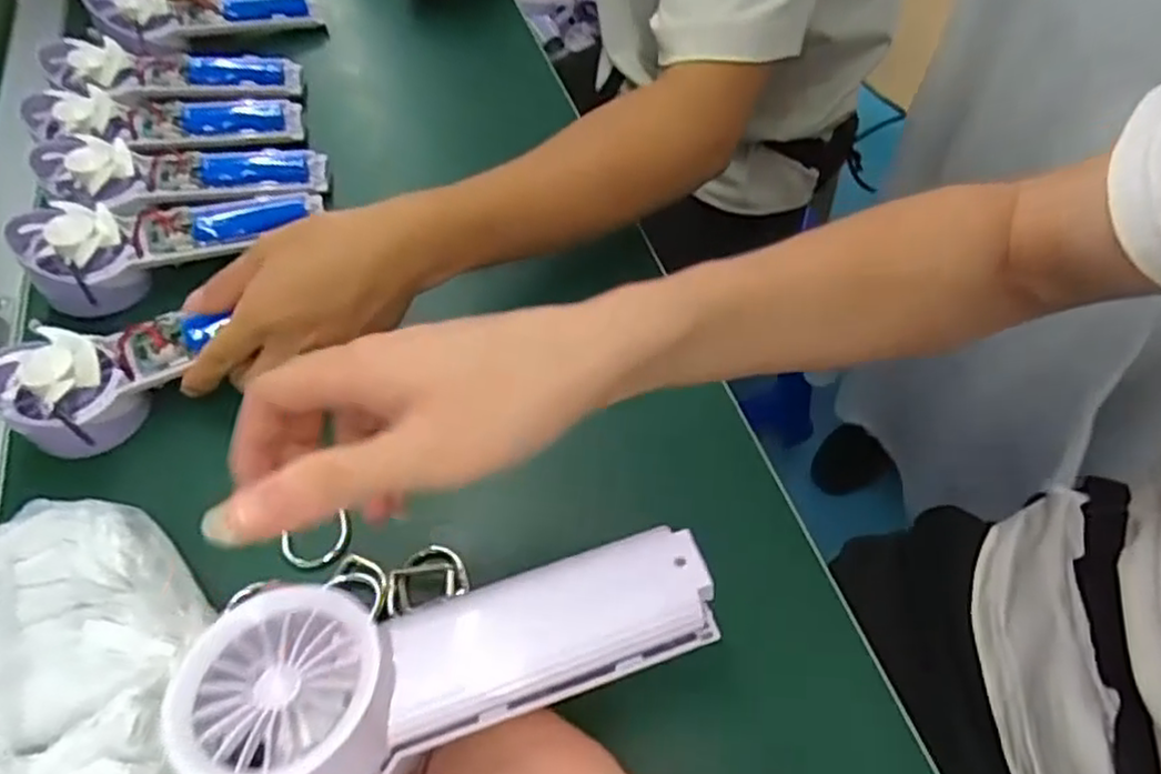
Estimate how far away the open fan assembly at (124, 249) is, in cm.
48.2
